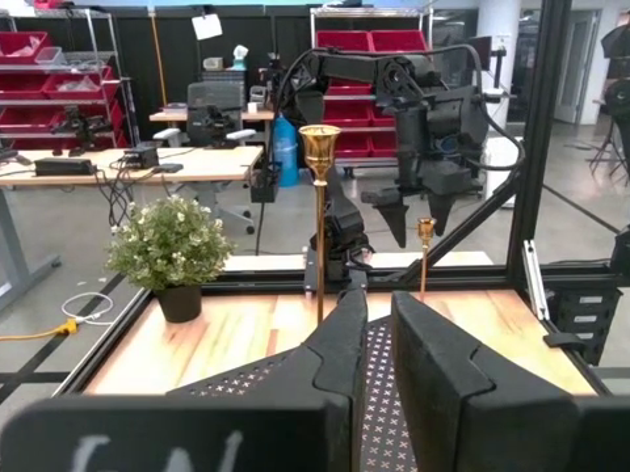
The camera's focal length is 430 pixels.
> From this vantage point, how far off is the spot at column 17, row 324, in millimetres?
That's 2423 millimetres.
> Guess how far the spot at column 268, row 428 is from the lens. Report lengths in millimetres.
Somewhere near 35 millimetres.
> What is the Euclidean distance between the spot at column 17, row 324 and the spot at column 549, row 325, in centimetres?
Close to 268.6 centimetres.
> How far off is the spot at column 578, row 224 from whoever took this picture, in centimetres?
Depth: 337.9 centimetres.
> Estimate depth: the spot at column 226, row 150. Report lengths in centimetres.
Roughly 282.2 centimetres from the viewpoint.
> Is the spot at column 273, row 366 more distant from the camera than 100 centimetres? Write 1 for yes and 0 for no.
0
